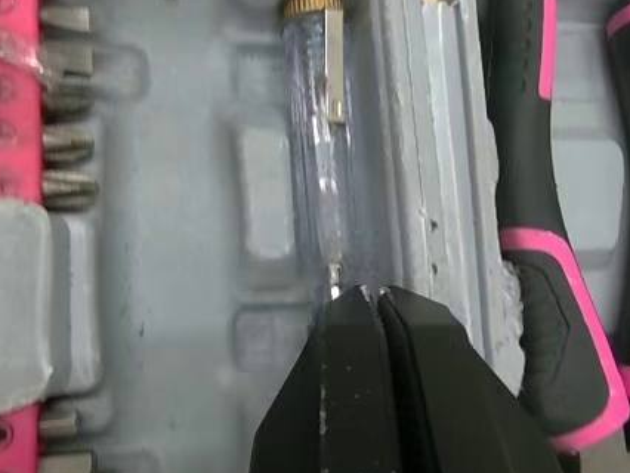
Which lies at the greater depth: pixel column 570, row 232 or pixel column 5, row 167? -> Pixel column 570, row 232
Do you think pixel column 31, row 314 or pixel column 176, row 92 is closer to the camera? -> Pixel column 31, row 314
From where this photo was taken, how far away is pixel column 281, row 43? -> Approx. 11.6 centimetres
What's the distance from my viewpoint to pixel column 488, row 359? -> Approx. 10.3 centimetres
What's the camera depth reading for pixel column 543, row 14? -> Approx. 12.0 centimetres
